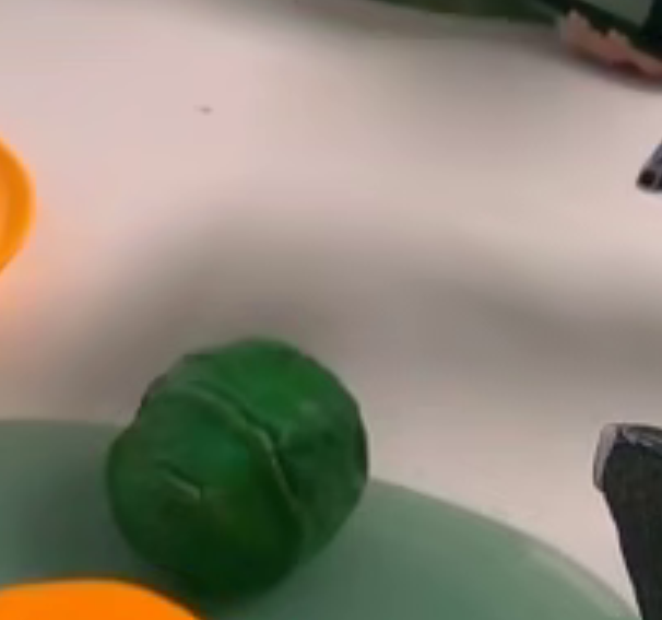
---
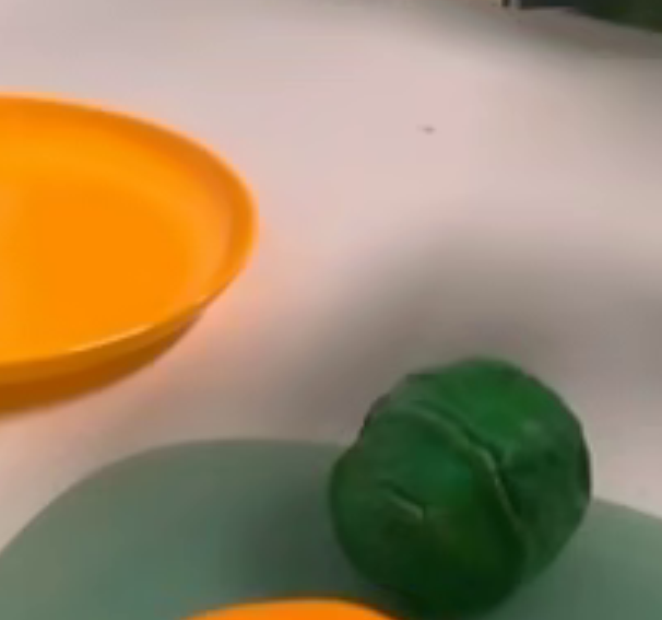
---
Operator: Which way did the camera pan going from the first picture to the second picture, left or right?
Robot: Left
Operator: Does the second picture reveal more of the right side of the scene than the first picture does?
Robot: No
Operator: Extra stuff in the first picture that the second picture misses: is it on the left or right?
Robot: Right
